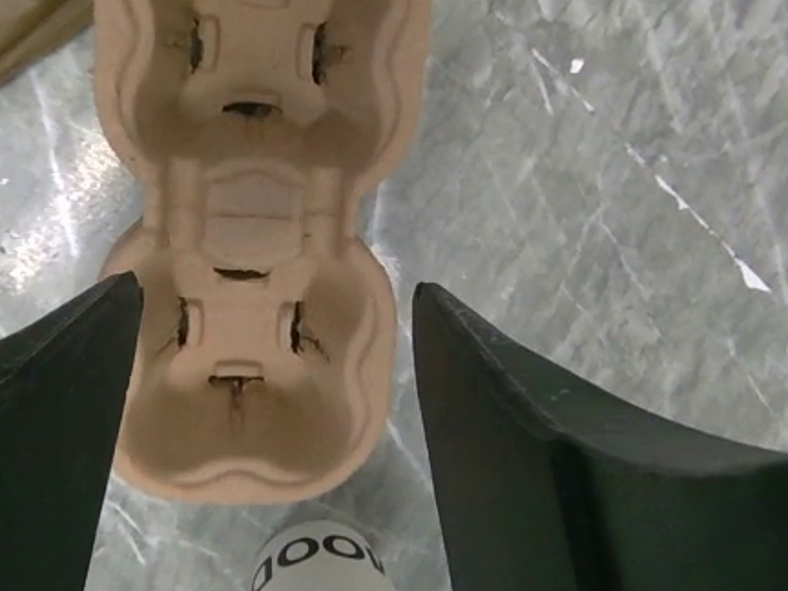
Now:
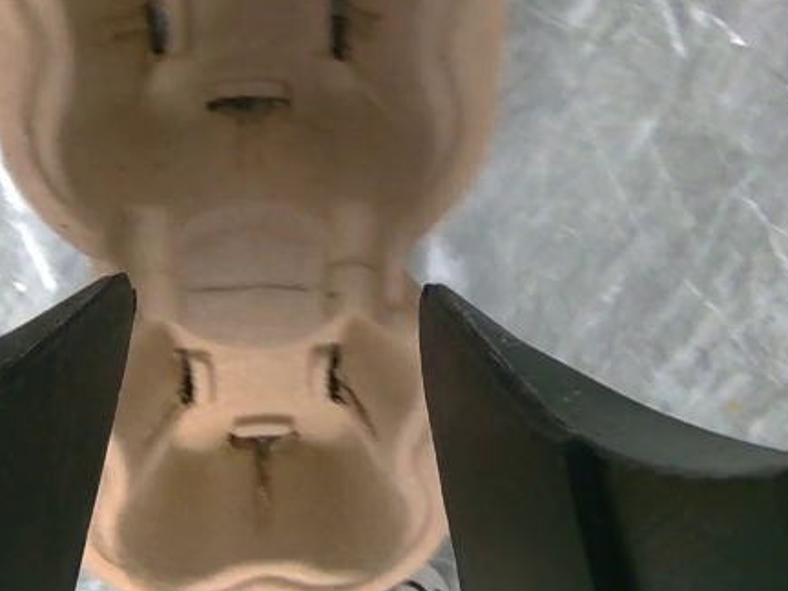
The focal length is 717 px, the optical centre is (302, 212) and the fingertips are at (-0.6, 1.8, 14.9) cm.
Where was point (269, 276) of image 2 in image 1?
[267, 208]
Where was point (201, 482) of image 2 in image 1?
[188, 405]
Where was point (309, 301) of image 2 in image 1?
[293, 230]
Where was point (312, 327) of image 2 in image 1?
[292, 254]
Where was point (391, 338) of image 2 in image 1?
[345, 274]
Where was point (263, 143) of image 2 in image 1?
[264, 128]
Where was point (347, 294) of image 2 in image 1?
[316, 237]
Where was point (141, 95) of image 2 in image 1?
[179, 95]
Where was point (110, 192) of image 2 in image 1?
[161, 146]
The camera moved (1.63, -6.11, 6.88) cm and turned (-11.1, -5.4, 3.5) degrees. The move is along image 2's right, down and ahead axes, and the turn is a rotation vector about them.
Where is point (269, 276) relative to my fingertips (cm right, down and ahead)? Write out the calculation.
Same point in image 1: (267, 208)
Lens distortion: small
Corrected for the turn = (267, 208) rotated by (11.1, 5.4, -3.5) degrees = (330, 67)
Disparity in y = 67 − 276 = -209 px
Pixels from centre = 67 − 212 = -145 px
Depth = (focal length × move down − pixels from centre × move ahead) ÷ disparity = (717 × (-6.11) − (-145) × 6.88) ÷ (-209) = (-4380.87 − (-997.6)) ÷ (-209) = -3383.27 ÷ (-209) = 16.2 cm
Right of the camera = (x − centre x) × depth ÷ focal length = (269 − 302) × 16.2 ÷ 717 = -0.7 cm
Down from the camera = (y − centre y) × depth ÷ focal length = (276 − 212) × 16.2 ÷ 717 = 1.4 cm
From the fingertips = (right, down, depth) − fingertips = (-0.7, 1.4, 16.2) − (-0.6, 1.8, 14.9) = (-0.1, -0.4, 1.3) cm
Would closing now pinch that exact spot? maybe
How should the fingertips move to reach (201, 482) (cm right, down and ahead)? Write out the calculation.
Same point in image 1: (188, 405)
Lens distortion: small
Corrected for the turn = (188, 405) rotated by (11.1, 5.4, -3.5) degrees = (266, 265)
Disparity in y = 265 − 482 = -217 px
Pixels from centre = 265 − 212 = 53 px
Depth = (focal length × move down − pixels from centre × move ahead) ÷ disparity = (717 × (-6.11) − 53 × 6.88) ÷ (-217) = (-4380.87 − 364.64) ÷ (-217) = -4745.51 ÷ (-217) = 21.9 cm
Right of the camera = (x − centre x) × depth ÷ focal length = (201 − 302) × 21.9 ÷ 717 = -3.1 cm
Down from the camera = (y − centre y) × depth ÷ focal length = (482 − 212) × 21.9 ÷ 717 = 8.2 cm
From the fingertips = (right, down, depth) − fingertips = (-3.1, 8.2, 21.9) − (-0.6, 1.8, 14.9) = (-2.5, 6.4, 7.0) cm
Would closing now pinch that exact spot? no
